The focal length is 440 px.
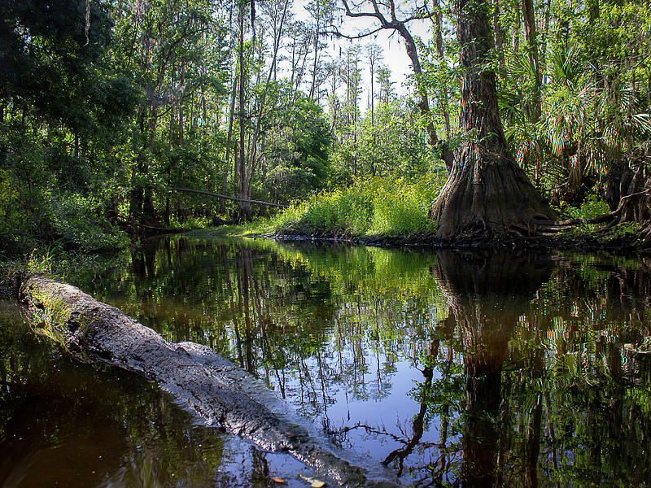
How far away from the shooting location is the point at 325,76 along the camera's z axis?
135 ft

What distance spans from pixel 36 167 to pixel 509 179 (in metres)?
13.7

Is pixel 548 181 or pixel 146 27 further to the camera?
pixel 146 27

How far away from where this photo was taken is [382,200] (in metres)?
15.6

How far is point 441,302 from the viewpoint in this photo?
5.34 meters

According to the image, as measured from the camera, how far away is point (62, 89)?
608 inches

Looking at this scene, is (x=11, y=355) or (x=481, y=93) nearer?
(x=11, y=355)

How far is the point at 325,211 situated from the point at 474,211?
9.23 meters

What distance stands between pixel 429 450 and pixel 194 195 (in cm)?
3473

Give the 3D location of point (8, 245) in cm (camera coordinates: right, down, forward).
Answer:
(-686, 3, 973)

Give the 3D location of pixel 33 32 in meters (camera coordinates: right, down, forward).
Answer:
(-9.14, -6.63, 14.07)

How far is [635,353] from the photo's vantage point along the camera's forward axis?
318 centimetres

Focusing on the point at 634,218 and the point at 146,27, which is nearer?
the point at 634,218

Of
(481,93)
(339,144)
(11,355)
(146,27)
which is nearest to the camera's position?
(11,355)

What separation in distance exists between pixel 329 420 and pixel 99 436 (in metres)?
1.29

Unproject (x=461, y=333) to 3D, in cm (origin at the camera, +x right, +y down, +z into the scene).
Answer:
(123, 81, 395)

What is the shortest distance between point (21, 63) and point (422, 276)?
14.3m

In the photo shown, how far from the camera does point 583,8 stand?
1305cm

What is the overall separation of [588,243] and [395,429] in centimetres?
1034

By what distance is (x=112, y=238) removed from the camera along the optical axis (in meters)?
14.7

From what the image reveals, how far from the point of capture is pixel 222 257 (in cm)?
1305

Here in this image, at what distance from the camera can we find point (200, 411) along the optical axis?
2.72 metres

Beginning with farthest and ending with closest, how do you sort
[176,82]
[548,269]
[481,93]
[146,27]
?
1. [176,82]
2. [146,27]
3. [481,93]
4. [548,269]
